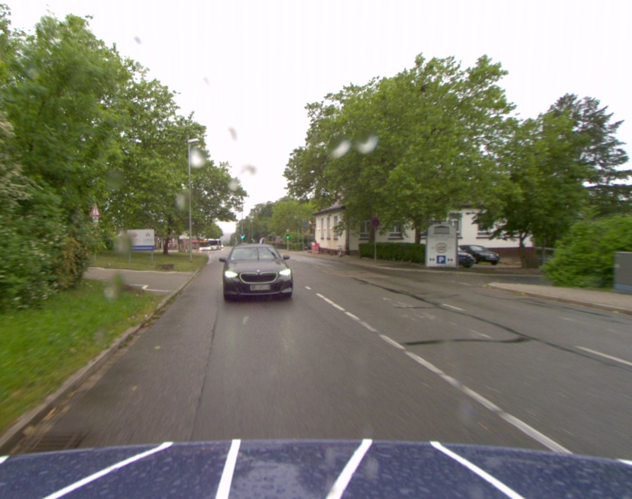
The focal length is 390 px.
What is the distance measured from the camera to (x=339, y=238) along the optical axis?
4293 cm

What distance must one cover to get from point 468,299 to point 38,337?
1076 cm

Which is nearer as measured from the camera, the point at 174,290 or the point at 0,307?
the point at 0,307

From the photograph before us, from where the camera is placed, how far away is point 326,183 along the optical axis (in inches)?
1169

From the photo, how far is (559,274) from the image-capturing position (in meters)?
15.0

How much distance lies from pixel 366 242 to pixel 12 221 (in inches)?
1153

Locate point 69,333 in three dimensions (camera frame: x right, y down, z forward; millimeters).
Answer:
(-3752, 1282, 5234)

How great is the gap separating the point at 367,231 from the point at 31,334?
3737 cm

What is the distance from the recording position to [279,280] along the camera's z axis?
10.8 m

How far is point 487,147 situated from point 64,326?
2401 centimetres

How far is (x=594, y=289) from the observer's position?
1368 cm

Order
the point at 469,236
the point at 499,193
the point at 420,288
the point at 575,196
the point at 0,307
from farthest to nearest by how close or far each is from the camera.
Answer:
the point at 469,236 → the point at 575,196 → the point at 499,193 → the point at 420,288 → the point at 0,307

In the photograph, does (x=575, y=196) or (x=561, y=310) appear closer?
(x=561, y=310)

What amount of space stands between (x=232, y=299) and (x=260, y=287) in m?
1.00

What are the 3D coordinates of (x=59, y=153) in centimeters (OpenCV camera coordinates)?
(-667, -250, 888)

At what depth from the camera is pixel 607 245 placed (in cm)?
1359

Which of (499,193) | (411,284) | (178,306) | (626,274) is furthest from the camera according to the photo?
(499,193)

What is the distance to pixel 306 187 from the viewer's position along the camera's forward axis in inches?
1309

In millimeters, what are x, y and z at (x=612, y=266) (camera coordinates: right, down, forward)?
(8253, 485, 13319)

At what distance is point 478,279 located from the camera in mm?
19179

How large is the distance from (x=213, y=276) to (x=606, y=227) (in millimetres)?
14674

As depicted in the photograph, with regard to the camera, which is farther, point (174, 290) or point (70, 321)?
point (174, 290)

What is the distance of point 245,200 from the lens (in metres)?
41.9
